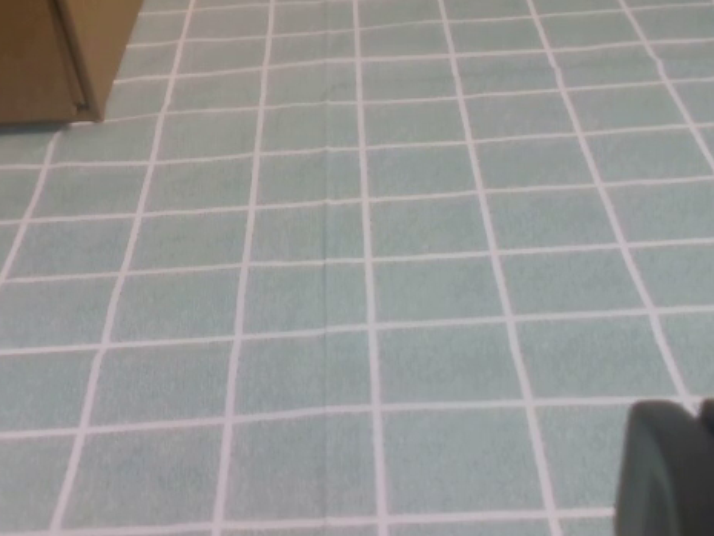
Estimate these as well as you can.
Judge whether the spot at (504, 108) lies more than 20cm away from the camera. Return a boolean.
true
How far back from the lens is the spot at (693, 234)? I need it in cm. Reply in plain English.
The z-distance from the camera to the spot at (693, 234) is 34.7cm.
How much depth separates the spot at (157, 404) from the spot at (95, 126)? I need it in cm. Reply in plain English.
Seen from the camera, the spot at (95, 126) lies further off than the spot at (157, 404) by about 13.5cm.
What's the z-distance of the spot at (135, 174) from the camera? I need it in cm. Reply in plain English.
The camera's distance to the spot at (135, 174) comes out to 39.8cm.
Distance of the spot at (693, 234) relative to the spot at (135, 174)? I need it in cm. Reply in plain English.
From the spot at (135, 174) to the spot at (693, 234) it is 22.6cm.
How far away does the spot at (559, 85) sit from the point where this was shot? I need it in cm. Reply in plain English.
From where the picture was taken, the spot at (559, 85) is about 43.5cm away.
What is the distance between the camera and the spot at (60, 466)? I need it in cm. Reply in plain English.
Measured from the camera, the spot at (60, 466) is 27.8cm away.
